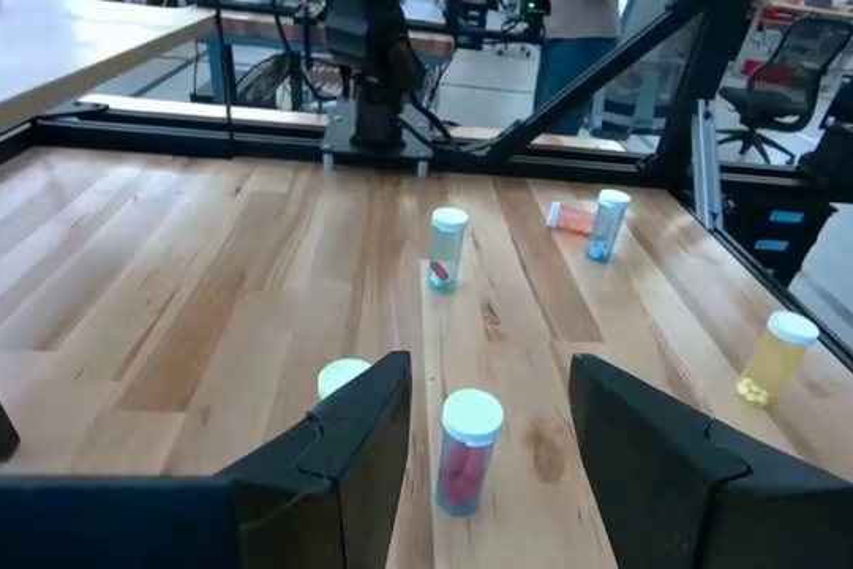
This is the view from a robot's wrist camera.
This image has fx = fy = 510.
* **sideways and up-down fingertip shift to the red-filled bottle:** left by 0.4 cm, down by 8.5 cm
